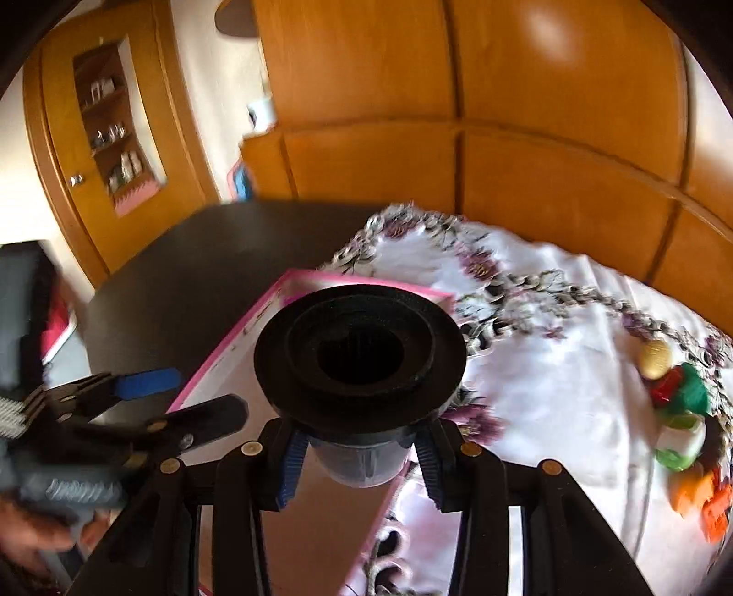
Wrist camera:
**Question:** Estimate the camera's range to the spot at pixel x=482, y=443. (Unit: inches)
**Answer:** About 6.9 in

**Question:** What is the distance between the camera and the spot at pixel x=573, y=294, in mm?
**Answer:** About 266 mm

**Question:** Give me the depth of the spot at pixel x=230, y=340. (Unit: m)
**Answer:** About 0.251 m

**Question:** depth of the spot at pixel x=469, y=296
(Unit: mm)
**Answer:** About 285 mm

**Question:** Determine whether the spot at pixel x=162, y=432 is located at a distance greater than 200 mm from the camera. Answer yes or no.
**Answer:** No

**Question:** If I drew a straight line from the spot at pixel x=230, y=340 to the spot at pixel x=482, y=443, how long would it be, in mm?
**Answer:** About 237 mm

